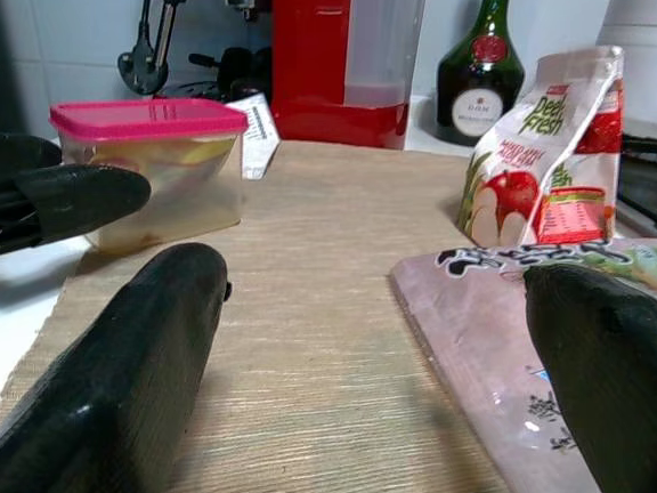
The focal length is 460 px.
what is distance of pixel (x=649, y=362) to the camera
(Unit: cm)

6.3 cm

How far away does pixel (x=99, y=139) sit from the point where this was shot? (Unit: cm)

20.8 cm

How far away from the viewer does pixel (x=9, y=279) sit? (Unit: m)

0.215 m

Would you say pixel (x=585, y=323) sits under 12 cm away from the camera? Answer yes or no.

yes

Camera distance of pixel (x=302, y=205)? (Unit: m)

0.323 m

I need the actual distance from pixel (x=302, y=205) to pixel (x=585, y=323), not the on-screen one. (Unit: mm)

256 mm

